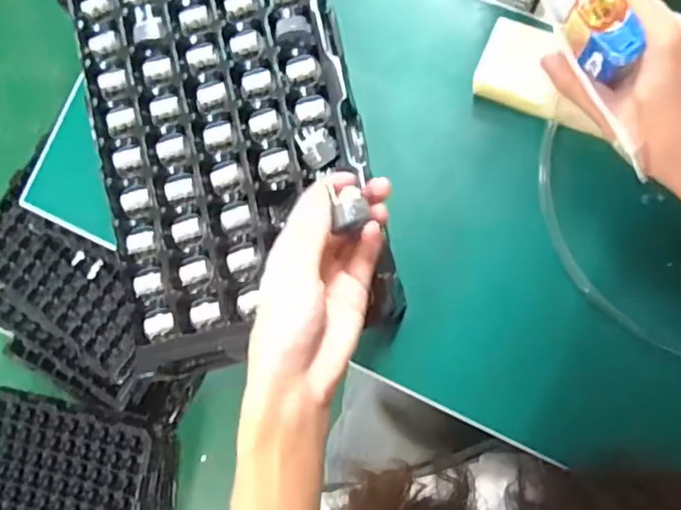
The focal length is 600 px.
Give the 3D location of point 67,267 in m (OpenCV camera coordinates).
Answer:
(-0.504, 0.026, 1.164)

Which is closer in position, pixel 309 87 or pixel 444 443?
pixel 309 87

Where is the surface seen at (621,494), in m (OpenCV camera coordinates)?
(0.203, 0.173, 0.407)

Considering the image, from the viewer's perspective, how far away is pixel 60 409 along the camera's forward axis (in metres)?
1.178

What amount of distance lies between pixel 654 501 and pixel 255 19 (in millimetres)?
458

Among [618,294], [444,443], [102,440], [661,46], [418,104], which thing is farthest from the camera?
[102,440]

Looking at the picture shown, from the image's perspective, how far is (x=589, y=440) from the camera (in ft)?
1.388

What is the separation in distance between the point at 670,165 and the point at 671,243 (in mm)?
87

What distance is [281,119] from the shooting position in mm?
459

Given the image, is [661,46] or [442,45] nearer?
[661,46]

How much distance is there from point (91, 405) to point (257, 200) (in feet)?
2.862

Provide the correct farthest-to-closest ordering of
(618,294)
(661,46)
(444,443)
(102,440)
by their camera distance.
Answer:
(102,440) > (444,443) > (618,294) > (661,46)

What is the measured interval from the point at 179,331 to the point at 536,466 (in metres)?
0.285

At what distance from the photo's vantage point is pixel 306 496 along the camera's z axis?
353 mm

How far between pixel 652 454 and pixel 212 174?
38.1cm

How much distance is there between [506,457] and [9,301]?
1.054 metres

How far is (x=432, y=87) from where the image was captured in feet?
1.520

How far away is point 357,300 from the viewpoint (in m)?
0.367

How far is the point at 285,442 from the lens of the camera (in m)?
0.336

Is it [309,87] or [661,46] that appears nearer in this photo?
[661,46]

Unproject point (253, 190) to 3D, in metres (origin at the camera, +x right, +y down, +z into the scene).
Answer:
(-0.062, -0.047, 0.454)

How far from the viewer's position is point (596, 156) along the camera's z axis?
426 mm

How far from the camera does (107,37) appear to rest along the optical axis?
0.492 m
